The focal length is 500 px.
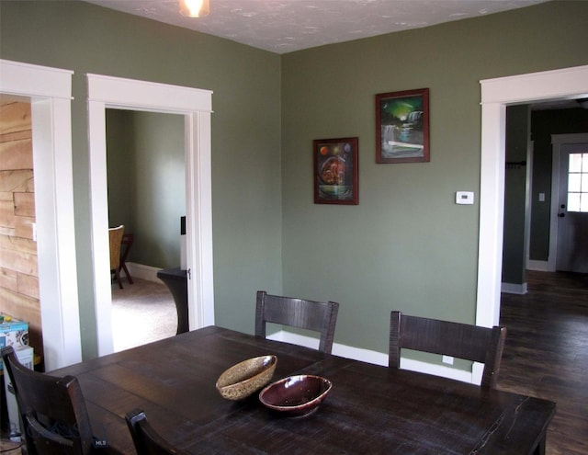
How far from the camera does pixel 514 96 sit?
124 inches

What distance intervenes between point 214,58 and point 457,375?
2866 millimetres

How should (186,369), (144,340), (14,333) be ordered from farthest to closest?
(144,340)
(14,333)
(186,369)

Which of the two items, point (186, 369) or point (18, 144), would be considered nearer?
point (186, 369)

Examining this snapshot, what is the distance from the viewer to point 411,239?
3672 millimetres

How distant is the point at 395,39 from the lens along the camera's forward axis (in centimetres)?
361

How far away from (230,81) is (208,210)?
3.30ft

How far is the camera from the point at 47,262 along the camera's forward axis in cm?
295

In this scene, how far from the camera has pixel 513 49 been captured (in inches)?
124

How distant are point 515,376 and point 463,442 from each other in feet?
8.86

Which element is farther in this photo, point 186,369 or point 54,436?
point 186,369

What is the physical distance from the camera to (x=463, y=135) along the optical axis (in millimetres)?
3402

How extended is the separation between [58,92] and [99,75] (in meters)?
0.28

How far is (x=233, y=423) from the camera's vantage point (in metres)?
1.50

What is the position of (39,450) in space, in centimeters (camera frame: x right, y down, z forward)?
(-75, 66, 148)

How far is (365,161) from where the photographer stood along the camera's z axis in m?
3.86

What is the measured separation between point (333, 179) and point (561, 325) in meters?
2.92

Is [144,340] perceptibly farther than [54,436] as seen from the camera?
Yes

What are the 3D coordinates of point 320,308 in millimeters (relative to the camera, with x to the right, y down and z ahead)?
(117, 362, 2246)

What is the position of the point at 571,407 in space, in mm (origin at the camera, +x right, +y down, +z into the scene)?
(1778, 1152, 3209)

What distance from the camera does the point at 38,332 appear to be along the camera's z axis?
3.18 meters

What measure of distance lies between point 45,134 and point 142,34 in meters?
0.91

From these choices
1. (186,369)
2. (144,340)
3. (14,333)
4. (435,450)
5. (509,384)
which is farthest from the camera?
(144,340)
